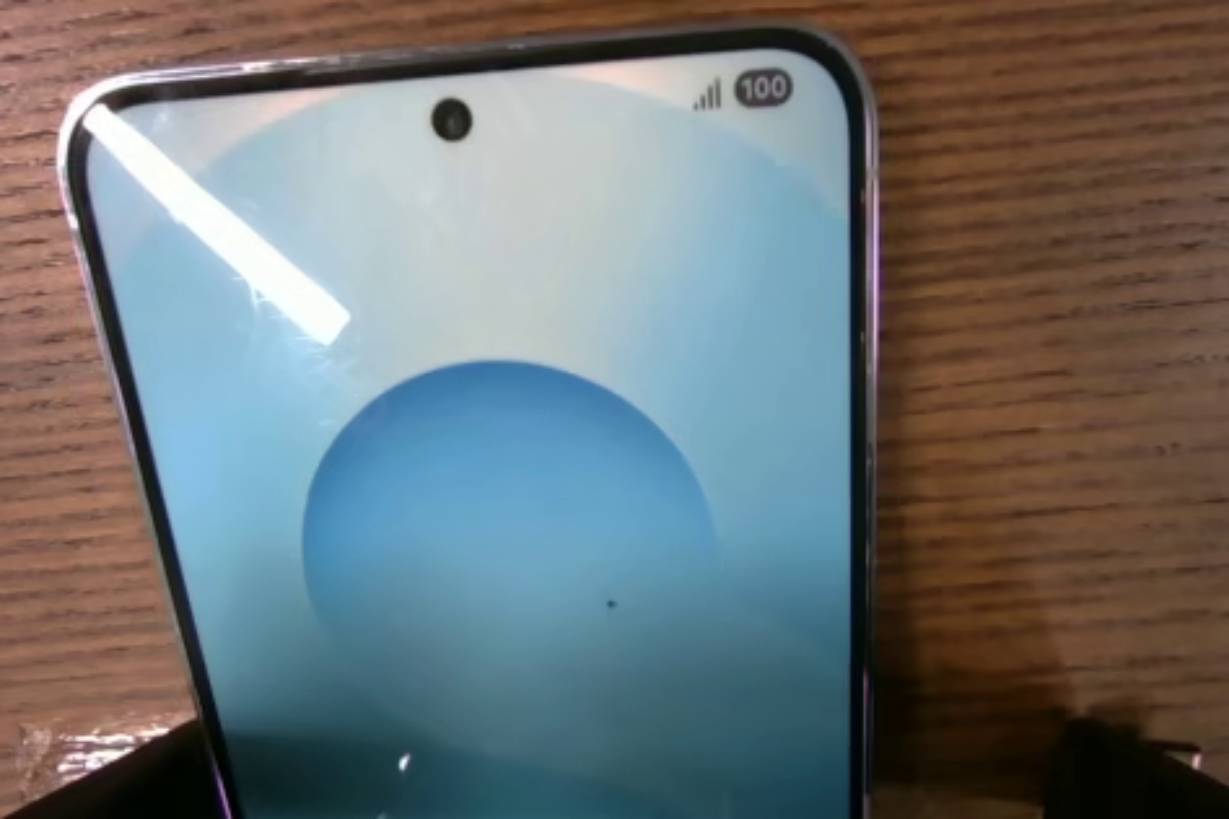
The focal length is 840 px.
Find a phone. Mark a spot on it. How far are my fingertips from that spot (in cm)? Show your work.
Where the fingertips would meet: at (643, 766), depth: about 9.5 cm
Phone: at (480, 270), depth: about 7.4 cm
Ahead = object depth - fingertip depth = 7.4 - 9.5 = -2.1 cm
Right of the fingertips: about -1.4 cm
Down from the fingertips: about -5.1 cm
Total distance = sqrt(ahead^2 + right^2 + down^2) = sqrt((-2.1)^2 + (-1.4)^2 + (-5.1)^2) = 5.7 cm
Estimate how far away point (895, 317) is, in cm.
8.5
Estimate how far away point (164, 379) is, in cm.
7.7
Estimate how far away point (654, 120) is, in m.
0.07
